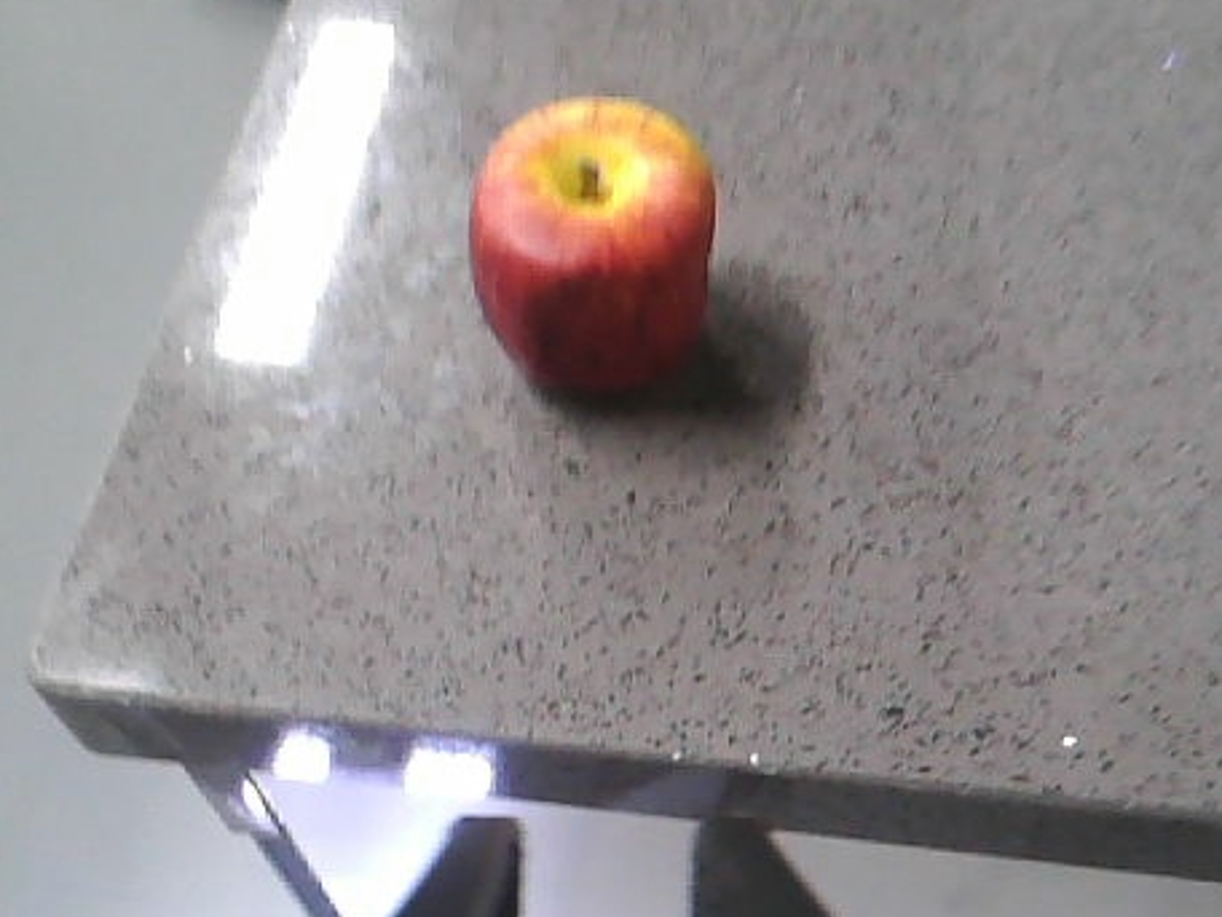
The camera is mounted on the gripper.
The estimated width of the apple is 6.1 cm.
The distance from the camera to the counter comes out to 34.8 cm.
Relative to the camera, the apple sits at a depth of 32.0 cm.
